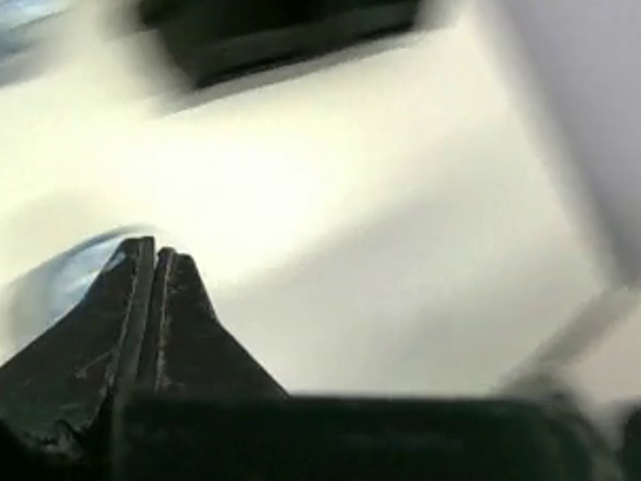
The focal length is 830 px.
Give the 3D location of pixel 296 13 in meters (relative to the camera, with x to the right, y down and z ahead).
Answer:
(-0.015, -0.141, 0.509)

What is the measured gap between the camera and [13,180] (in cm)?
37.8

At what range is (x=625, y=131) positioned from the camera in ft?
2.37

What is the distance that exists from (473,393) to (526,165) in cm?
20.6

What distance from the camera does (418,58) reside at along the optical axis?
2.042 feet

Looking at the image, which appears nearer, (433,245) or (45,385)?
(45,385)

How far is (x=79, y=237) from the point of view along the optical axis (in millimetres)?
396

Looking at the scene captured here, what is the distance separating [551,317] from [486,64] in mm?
203

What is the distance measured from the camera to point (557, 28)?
0.73 metres

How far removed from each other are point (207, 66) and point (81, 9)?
0.255 feet

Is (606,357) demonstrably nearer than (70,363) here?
No

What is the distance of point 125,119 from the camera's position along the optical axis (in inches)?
16.98

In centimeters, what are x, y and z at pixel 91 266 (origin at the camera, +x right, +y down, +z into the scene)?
(-8.9, 1.1, 31.7)

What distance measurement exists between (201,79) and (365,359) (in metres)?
0.19

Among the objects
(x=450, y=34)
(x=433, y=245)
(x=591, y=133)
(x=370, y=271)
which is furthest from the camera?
(x=591, y=133)

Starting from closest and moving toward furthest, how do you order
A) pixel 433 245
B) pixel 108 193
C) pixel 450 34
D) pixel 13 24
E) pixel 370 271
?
pixel 13 24 → pixel 108 193 → pixel 370 271 → pixel 433 245 → pixel 450 34

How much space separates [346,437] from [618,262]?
2.501 ft

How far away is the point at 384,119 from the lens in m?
0.58

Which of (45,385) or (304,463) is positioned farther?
(45,385)

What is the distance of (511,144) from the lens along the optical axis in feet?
2.21

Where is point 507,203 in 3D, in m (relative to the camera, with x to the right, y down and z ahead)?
(0.137, -0.029, 0.648)

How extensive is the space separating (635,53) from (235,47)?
395mm

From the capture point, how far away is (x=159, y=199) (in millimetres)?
433
